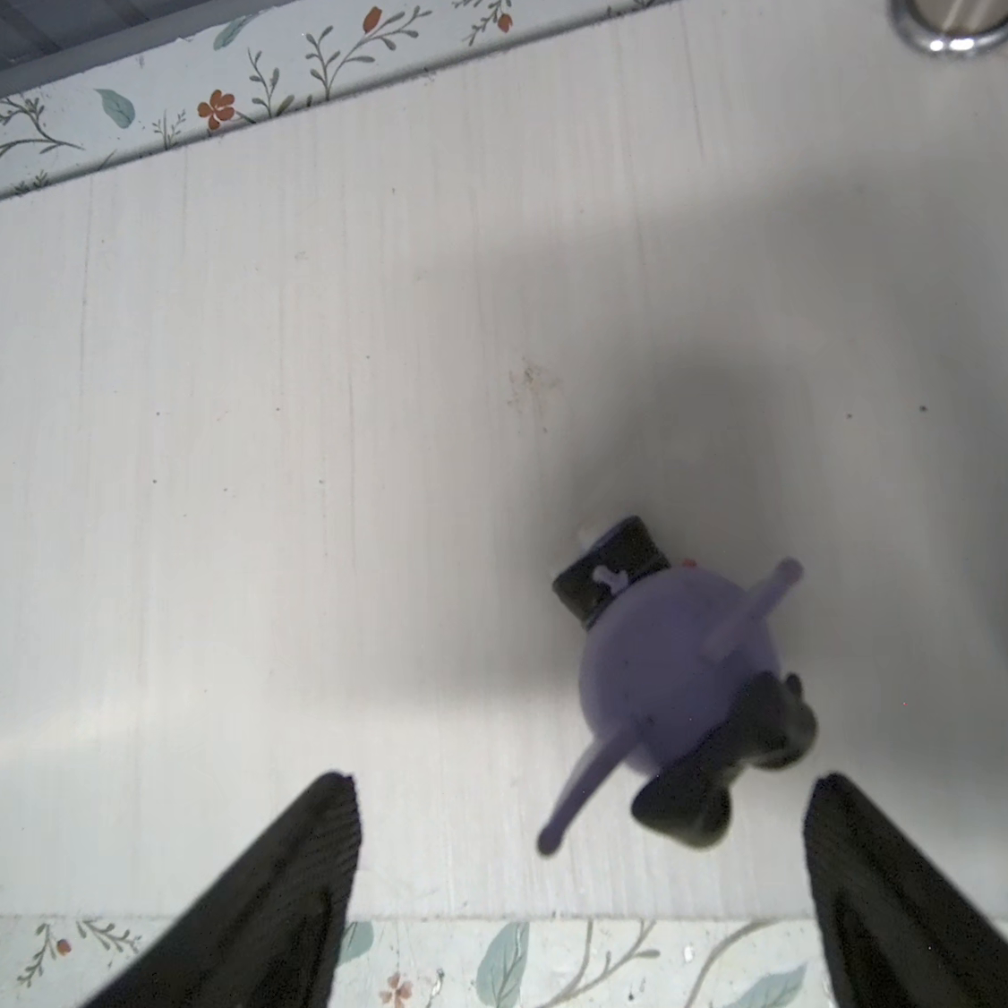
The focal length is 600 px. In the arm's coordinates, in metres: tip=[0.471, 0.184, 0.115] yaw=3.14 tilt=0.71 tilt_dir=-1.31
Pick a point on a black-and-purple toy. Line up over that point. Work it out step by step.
Black-and-purple toy: pixel (670, 674)
Where the gripper would land: (614, 751)
Gap right in the image ≈ 0.016 m
Gap up in the image ≈ 0.018 m
Image right, in the arm's axes = (cos(yaw), sin(yaw)) = (cos(3.14), sin(3.14)) = (-1.000, 0.002)
Image up, in the arm's axes = (-sin(yaw), cos(yaw)) = (-0.002, -1.000)
Move = gap right * image right + gap up * image up = 0.016 * (-1.000, 0.002) + 0.018 * (-0.002, -1.000) = (-0.016, -0.018) m
Goal = tip + move = (0.471, 0.184) + (-0.016, -0.018) = (0.455, 0.166) m
Length of the move = sqrt((-0.016)^2 + (-0.018)^2) = 0.024 m
Lined up to begin with (within 0.02 m)? 0.024 >= 0.02, so no
